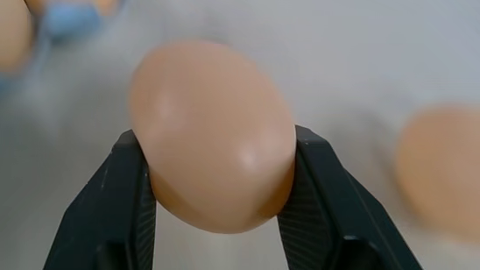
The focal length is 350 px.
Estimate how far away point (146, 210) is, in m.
0.068
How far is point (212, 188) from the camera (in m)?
0.069
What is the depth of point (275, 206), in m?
0.073
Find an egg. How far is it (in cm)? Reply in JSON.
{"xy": [212, 120], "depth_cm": 7.1}
